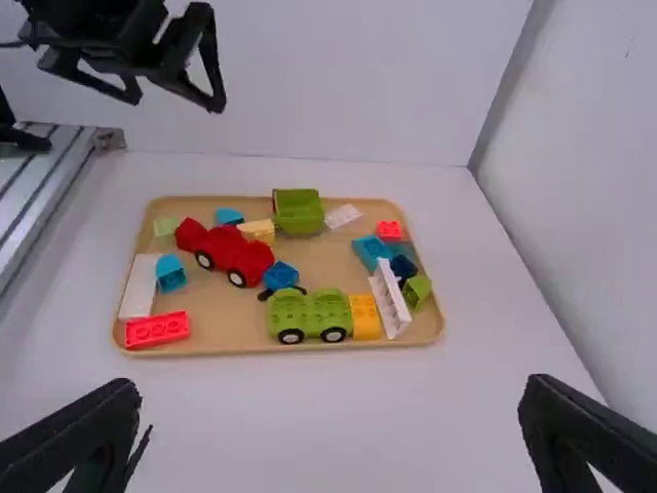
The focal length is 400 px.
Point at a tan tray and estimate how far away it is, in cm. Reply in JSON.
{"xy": [227, 315], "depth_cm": 46.9}
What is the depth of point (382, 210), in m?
0.65
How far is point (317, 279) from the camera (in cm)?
52.6
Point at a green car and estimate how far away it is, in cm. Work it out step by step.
Pixel: (320, 315)
Opposite edges: (269, 316), (350, 314)
Apparent size = √((350 − 269)² + (316 − 314)²) = 81 px
Physical size ≈ 9.2 cm
Distance = focal length × physical size / apparent size = 400 × 9.2 / 81 = 45.4 cm
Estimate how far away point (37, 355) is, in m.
0.41
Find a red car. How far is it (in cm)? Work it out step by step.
Pixel: (222, 249)
Opposite edges: (212, 269), (235, 227)
Apparent size = √((235 − 212)² + (269 − 227)²) = 48 px
Physical size ≈ 6.3 cm
Distance = focal length × physical size / apparent size = 400 × 6.3 / 48 = 52.5 cm
